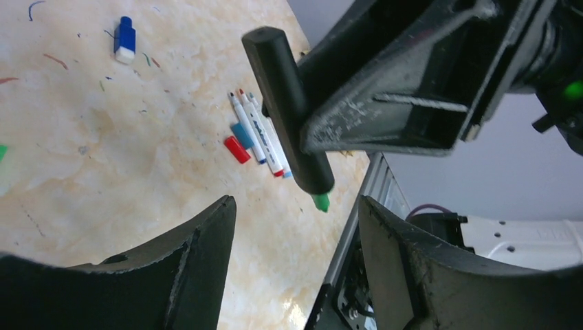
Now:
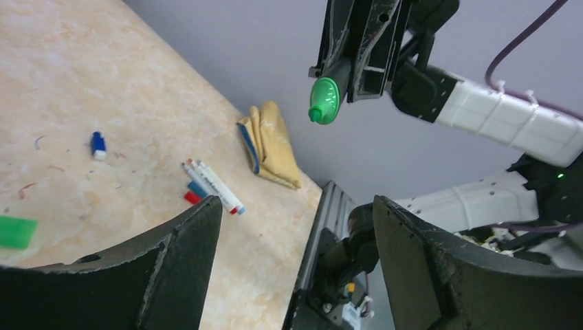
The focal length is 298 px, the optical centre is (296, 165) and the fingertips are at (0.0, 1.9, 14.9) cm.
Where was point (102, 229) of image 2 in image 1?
[108, 173]
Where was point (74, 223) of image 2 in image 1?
[69, 156]
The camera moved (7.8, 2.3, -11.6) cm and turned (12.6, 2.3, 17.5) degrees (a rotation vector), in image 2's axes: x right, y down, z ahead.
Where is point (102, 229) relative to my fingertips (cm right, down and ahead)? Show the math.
Same point in image 1: (108, 173)
Lens distortion: small
Corrected for the turn = (108, 173) rotated by (-12.6, -2.3, -17.5) degrees = (103, 304)
Shift in y = 304 - 229 = 75 px
Pixels from centre = 304 - 165 = 139 px
Depth = (focal length * move down - pixels from centre * move ahead) / shift = (298 * 2.3 - 139 * (-11.6)) / 75 = (685.4 - (-1612.4)) / 75 = 2297.8 / 75 = 30.6 cm
Right of the camera: about -20.2 cm
Down from the camera: about 6.8 cm
Offset = (right, down, depth) - fingertips = (-20.2, 6.8, 30.6) - (0.0, 1.9, 14.9) = (-20.2, 4.9, 15.7) cm
If I closed now, would that point be between the fingertips? no
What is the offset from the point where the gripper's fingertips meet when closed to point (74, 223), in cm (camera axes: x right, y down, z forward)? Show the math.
Same point in image 1: (69, 156)
Lens distortion: small
Corrected for the turn = (69, 156) rotated by (-12.6, -2.3, -17.5) degrees = (58, 299)
Shift in y = 299 - 223 = 76 px
Pixels from centre = 299 - 165 = 134 px
Depth = (focal length * move down - pixels from centre * move ahead) / shift = (298 * 2.3 - 134 * (-11.6)) / 76 = (685.4 - (-1554.4)) / 76 = 2239.8 / 76 = 29.5 cm
Right of the camera: about -22.3 cm
Down from the camera: about 5.8 cm
Offset = (right, down, depth) - fingertips = (-22.3, 5.8, 29.5) - (0.0, 1.9, 14.9) = (-22.3, 3.9, 14.6) cm
If I closed now, would that point be between the fingertips? no
